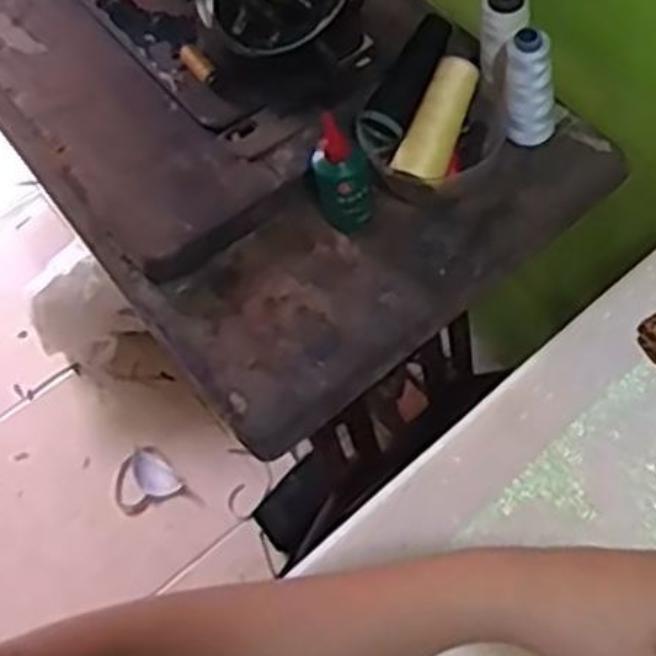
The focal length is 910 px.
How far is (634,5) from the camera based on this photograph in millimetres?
696

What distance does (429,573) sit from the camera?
0.407 m

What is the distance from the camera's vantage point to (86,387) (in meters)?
1.579

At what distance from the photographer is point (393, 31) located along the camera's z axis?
851 millimetres

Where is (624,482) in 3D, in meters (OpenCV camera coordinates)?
(0.200, 0.103, 0.614)

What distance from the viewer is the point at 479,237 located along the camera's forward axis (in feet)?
2.416

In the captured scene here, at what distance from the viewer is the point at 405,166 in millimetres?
726

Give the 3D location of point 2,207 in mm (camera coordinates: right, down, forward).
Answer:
(-605, -242, 1860)

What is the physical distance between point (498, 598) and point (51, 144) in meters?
0.604

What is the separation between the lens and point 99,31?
0.901 metres

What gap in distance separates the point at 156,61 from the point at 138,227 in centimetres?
17.6

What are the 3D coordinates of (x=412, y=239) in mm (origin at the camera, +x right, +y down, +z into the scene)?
(68, -71, 731)

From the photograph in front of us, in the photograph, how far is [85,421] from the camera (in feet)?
5.245

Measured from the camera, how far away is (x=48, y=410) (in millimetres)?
1589

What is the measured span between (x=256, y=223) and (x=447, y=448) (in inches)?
9.93

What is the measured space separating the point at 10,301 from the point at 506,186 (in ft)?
3.637

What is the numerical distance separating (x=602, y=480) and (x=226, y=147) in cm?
42.2
